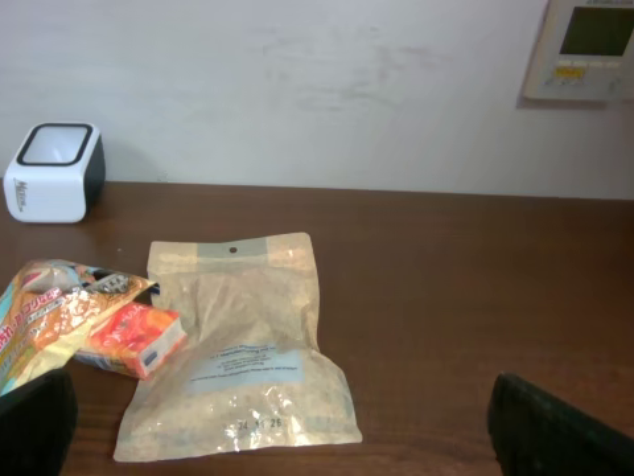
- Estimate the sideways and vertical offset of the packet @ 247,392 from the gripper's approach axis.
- 0.021 meters left; 0.126 meters down
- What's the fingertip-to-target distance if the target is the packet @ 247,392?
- 0.181 meters
